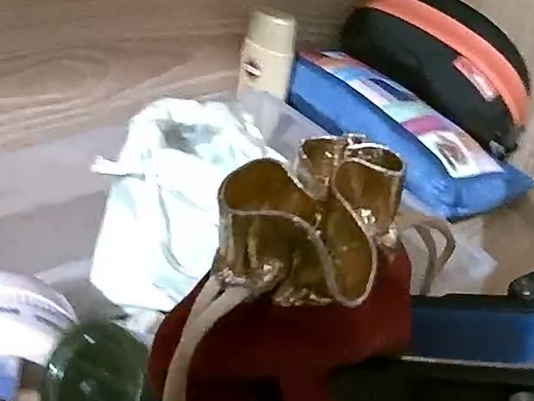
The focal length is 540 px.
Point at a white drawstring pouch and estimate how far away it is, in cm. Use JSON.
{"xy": [180, 186], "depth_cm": 19.9}
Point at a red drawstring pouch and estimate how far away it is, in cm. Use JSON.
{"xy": [285, 344], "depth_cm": 10.8}
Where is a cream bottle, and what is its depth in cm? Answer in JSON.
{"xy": [267, 55], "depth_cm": 35.3}
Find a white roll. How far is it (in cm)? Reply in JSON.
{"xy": [1, 318], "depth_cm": 17.2}
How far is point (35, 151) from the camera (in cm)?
23.4
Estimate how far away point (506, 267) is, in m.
0.325
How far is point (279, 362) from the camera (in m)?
0.111
